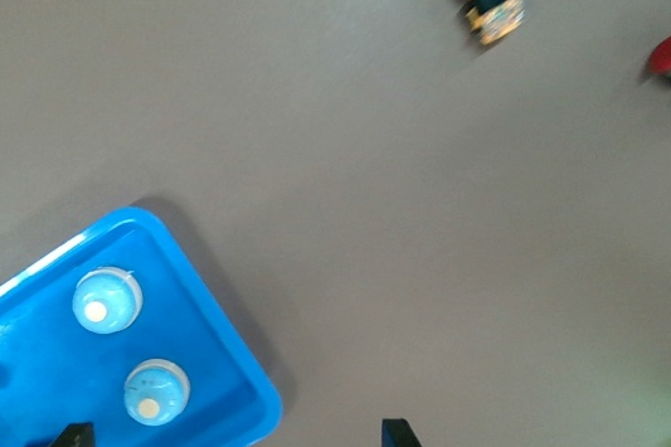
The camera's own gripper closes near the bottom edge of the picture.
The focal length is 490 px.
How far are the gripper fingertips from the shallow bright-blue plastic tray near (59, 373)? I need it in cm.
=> Distance is 40.0 cm.
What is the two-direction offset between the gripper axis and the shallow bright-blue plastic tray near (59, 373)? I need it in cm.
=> The gripper should go 20.4 cm left and 10.3 cm down.
